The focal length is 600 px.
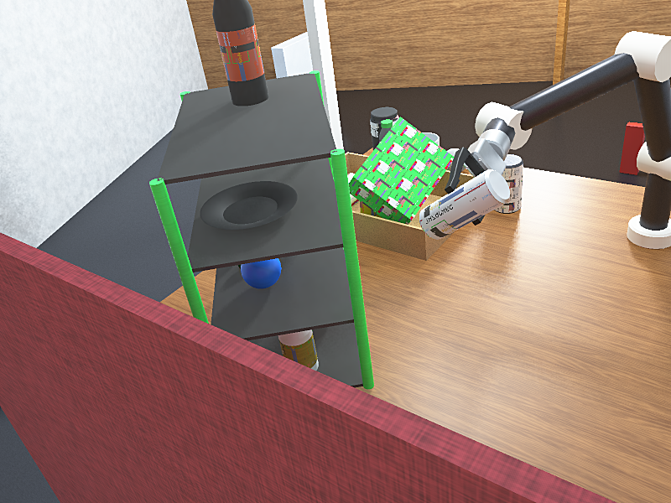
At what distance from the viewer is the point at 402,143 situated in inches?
51.94

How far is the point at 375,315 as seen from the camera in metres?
1.13

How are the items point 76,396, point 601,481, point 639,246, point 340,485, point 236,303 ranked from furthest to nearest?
point 639,246 → point 236,303 → point 601,481 → point 76,396 → point 340,485

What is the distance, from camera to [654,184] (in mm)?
1141

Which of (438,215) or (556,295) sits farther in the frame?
(556,295)

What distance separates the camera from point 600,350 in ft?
3.23

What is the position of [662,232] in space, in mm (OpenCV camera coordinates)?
(643, -37, 1178)

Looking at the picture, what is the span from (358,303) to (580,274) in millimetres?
521

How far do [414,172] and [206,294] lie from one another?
517mm

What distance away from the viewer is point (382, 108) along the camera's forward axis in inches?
66.57

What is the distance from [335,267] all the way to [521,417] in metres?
0.38

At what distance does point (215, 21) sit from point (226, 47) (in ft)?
0.13

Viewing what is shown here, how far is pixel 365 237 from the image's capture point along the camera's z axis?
133.6 cm

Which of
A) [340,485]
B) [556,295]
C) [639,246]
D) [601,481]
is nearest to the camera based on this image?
[340,485]

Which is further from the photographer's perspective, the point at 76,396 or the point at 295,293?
the point at 295,293

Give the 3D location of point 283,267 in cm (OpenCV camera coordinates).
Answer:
(-9.0, 2.9, 104.8)

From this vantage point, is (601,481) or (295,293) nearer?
(601,481)

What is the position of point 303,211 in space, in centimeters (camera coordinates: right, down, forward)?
(-5.0, -6.1, 92.4)

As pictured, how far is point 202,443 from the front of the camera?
54.4 centimetres

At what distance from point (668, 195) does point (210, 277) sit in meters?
0.94

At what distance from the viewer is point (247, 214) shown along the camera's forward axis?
931 millimetres

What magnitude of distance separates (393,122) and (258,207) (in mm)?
815

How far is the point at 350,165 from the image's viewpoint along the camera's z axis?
1605 millimetres
